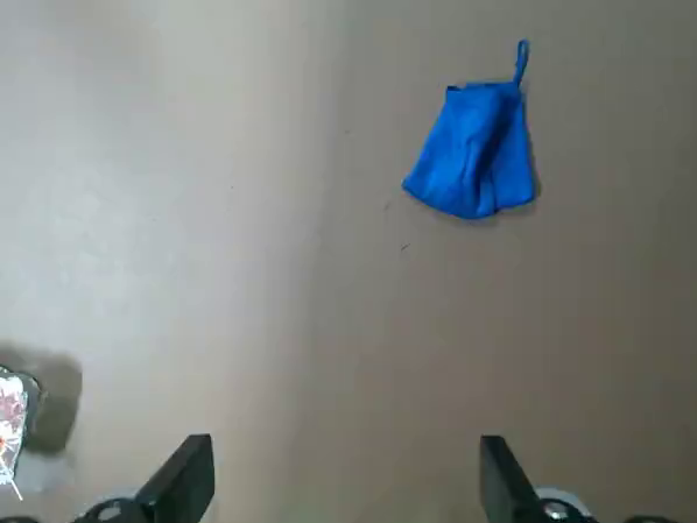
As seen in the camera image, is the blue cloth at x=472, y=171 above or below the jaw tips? Above
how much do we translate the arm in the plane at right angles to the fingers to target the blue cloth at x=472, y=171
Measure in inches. Right by 4.8 inches, up by 5.5 inches
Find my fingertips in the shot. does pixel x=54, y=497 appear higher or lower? Lower
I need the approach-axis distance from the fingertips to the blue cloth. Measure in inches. 15.3 inches
